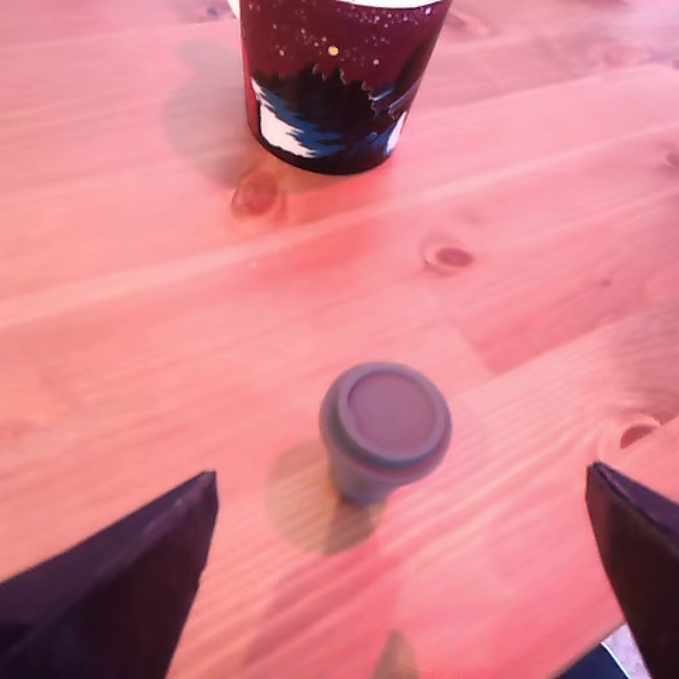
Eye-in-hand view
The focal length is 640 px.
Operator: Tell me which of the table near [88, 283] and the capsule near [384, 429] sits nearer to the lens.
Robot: That's the capsule.
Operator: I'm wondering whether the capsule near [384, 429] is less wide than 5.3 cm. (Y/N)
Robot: Y
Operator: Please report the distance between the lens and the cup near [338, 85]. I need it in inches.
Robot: I'd say 9.3 in.
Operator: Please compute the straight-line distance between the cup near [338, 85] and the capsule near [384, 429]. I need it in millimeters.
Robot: Straight line: 139 mm.
